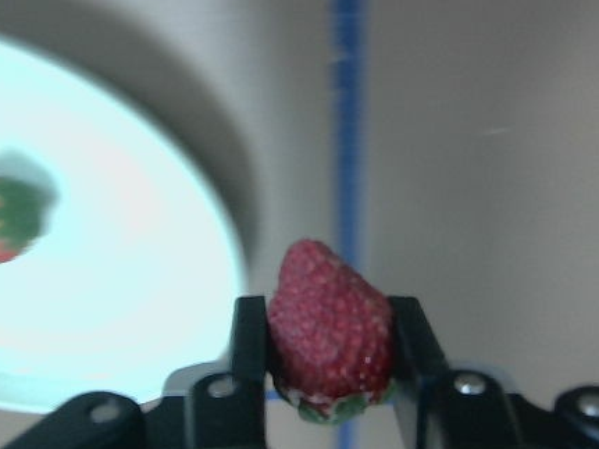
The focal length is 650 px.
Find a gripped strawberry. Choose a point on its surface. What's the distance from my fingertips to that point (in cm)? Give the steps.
Where the fingertips would meet: at (328, 333), depth ≈ 15.9 cm
Gripped strawberry: at (331, 320), depth ≈ 12.6 cm
Ahead = object depth − fingertip depth = 12.6 − 15.9 = -3.3 cm
Right of the fingertips ≈ -0.2 cm
Down from the fingertips ≈ -1.1 cm
Total distance = √(ahead² + right² + down²) = √((-3.3)² + (-0.2)² + (-1.1)²) = 3.5 cm
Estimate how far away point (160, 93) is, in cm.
21.6
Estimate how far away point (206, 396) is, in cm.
10.7
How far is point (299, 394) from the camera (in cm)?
12.7
